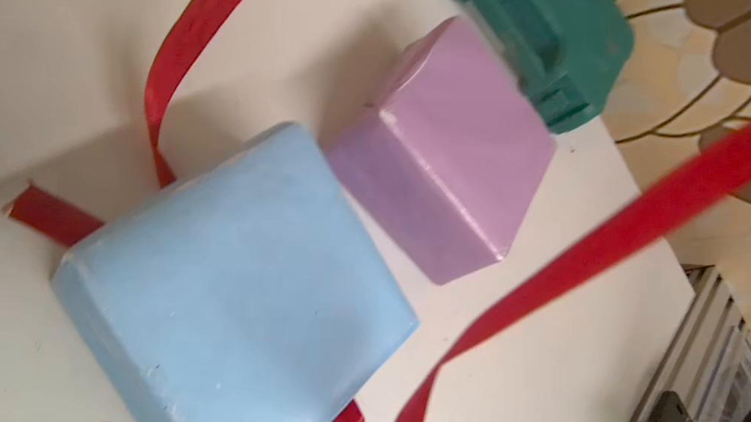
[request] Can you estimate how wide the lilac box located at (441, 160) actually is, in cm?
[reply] approximately 14.6 cm
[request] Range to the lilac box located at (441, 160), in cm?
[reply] approximately 32.9 cm
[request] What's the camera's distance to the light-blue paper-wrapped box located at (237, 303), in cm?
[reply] approximately 23.2 cm
